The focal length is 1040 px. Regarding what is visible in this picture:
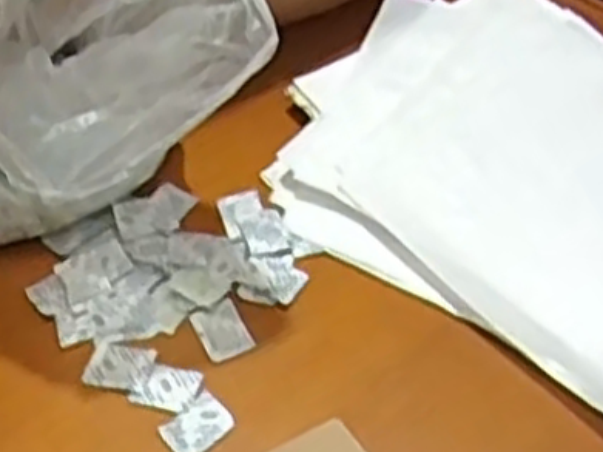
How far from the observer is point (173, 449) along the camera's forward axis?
1.955ft

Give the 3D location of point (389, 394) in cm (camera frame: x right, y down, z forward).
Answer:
(5.2, 9.9, 61.7)

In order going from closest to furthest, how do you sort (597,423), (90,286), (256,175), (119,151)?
(119,151) → (597,423) → (90,286) → (256,175)

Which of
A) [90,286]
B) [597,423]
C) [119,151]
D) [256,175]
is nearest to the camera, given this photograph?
[119,151]

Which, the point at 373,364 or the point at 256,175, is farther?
the point at 256,175

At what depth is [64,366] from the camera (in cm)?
63.1

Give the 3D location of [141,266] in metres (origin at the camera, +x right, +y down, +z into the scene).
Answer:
(-0.103, 0.026, 0.667)

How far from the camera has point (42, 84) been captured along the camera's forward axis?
605 millimetres

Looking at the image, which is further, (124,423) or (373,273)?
(373,273)

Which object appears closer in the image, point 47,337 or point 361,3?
point 47,337

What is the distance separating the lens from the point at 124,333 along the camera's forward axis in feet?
2.111

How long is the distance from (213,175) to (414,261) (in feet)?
0.533

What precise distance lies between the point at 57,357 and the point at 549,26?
0.428 metres

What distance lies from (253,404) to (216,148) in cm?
20.9

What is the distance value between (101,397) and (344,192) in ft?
0.682

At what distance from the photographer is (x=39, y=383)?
2.047 ft

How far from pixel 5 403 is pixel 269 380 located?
0.159 m

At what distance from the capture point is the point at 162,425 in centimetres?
60.5

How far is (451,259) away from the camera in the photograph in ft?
2.142

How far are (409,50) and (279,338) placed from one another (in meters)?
0.258

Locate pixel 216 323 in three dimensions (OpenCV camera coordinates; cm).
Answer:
(-5.3, 6.1, 64.8)

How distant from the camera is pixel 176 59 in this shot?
1.771 feet

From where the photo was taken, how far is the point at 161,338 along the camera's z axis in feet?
2.108
